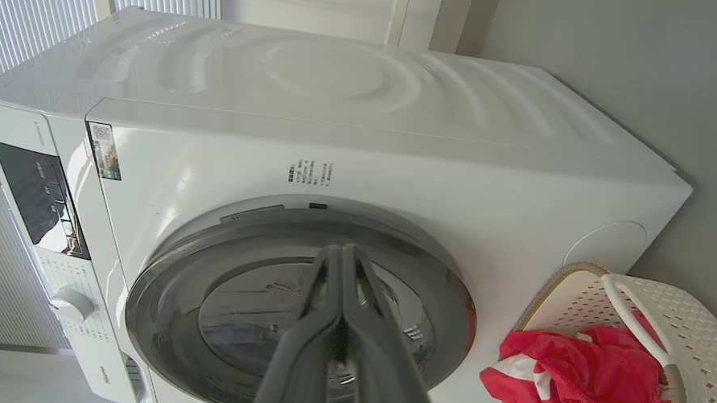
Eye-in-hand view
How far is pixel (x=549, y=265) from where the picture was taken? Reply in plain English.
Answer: The distance from the camera to pixel (x=549, y=265) is 56 cm.
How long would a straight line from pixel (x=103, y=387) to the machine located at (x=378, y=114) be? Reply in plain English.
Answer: The distance separating pixel (x=103, y=387) and the machine located at (x=378, y=114) is roughly 68 cm.
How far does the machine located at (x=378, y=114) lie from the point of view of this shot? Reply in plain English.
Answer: In this image, the depth of the machine located at (x=378, y=114) is roughly 52 cm.
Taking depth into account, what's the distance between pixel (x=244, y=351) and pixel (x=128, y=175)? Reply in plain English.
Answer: Taking depth into account, pixel (x=244, y=351) and pixel (x=128, y=175) are 35 cm apart.
